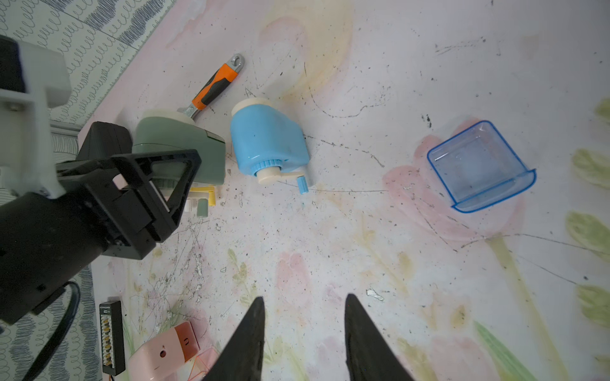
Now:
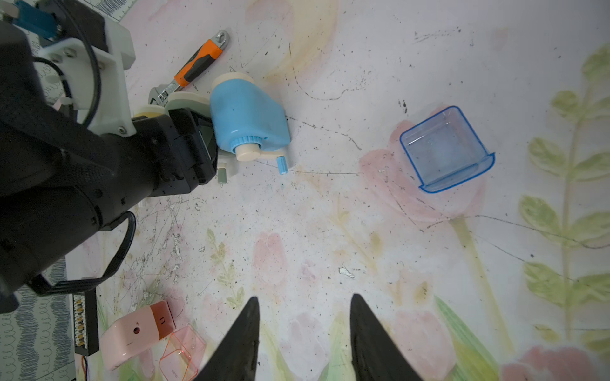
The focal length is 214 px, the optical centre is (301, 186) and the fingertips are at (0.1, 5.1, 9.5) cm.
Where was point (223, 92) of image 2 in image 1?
[242, 118]
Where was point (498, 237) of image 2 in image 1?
[543, 258]
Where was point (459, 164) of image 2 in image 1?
[493, 179]
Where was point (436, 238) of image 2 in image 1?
[472, 258]
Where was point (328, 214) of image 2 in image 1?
[352, 234]
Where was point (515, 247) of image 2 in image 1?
[565, 268]
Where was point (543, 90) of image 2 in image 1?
[584, 99]
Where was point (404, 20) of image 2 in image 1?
[423, 33]
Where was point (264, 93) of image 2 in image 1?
[282, 115]
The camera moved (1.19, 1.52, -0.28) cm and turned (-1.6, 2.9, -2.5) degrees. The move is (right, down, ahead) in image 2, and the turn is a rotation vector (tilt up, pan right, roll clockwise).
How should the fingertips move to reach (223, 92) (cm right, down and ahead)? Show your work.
In image 1: (242, 118)
Lens distortion: small, but non-square pixels can throw off triangulation
Depth by eye ≈ 21.5 cm
Right of the camera ≈ -7.9 cm
Down from the camera ≈ -8.8 cm
Offset = (right, down, depth) - fingertips = (-7.9, -8.8, 21.5) - (0.1, 5.1, 9.5) = (-8.0, -13.9, 12.0) cm
If I closed now, would that point be between the fingertips? no
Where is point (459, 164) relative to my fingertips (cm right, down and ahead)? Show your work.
In image 1: (493, 179)
Lens distortion: small
With the camera's turn undone = (493, 179) rotated by (1.6, -2.9, 2.5) degrees = (475, 181)
Parallax in y = 181 - 164 = 17 px
Pixels from centre = 181 - 186 = -5 px
Depth = (focal length * move down - pixels from centre * move ahead) / parallax = (214 * 1.52 - (-5) * (-0.28)) / 17 = (325.28 - 1.4) / 17 = 323.88 / 17 = 19.1 cm
Right of the camera ≈ 14.1 cm
Down from the camera ≈ -1.8 cm
Offset = (right, down, depth) - fingertips = (14.1, -1.8, 19.1) - (0.1, 5.1, 9.5) = (14.0, -6.9, 9.6) cm
If I closed now, would that point be between the fingertips? no
